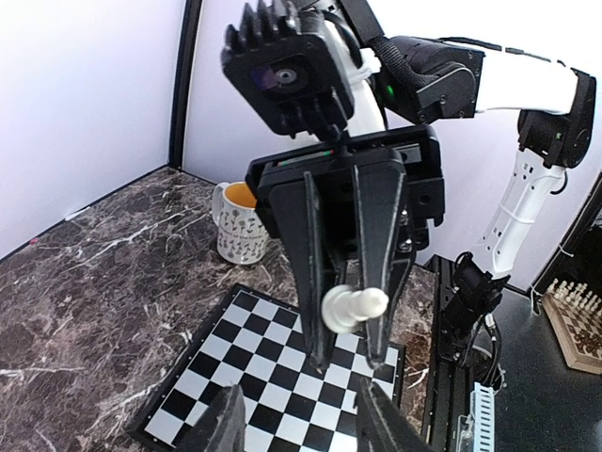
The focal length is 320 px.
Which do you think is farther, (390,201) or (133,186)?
(133,186)

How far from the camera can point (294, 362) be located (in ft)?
1.30

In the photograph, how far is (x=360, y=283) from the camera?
0.393 feet

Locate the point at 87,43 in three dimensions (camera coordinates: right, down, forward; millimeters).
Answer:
(-382, -339, 446)

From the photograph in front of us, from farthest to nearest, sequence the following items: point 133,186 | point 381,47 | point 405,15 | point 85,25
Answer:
point 133,186 > point 405,15 > point 85,25 > point 381,47

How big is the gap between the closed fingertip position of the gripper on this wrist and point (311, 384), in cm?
31.5

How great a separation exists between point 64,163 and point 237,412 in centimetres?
63.2

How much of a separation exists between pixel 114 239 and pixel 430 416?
59.6 centimetres

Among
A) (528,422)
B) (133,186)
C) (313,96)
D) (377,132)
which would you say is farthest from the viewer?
(133,186)

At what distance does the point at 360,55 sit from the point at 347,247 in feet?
0.30

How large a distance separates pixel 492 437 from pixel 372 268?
0.45m

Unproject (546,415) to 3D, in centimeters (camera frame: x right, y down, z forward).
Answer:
(43.7, 32.3, 36.8)

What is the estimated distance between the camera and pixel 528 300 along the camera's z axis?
632mm

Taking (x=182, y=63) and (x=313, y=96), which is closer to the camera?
(x=313, y=96)

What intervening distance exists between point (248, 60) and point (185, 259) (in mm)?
487

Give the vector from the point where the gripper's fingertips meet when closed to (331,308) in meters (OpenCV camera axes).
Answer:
(0.012, -0.024, 0.026)

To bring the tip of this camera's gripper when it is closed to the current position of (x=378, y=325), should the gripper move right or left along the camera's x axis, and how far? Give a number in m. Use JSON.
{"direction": "right", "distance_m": 0.029}

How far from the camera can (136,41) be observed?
0.56 metres

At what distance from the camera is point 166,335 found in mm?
402

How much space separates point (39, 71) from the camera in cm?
38.2

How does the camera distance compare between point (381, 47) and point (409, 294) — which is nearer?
point (381, 47)

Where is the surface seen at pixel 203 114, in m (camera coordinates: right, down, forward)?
(-0.233, -0.294, 0.787)

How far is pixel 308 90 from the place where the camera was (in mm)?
102

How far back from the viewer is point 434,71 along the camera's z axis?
0.19 meters

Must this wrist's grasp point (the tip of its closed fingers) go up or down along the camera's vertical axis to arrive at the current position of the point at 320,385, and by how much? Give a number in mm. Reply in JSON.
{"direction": "down", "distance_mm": 145}

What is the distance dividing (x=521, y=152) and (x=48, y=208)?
2.648ft

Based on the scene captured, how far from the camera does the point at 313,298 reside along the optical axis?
124 millimetres
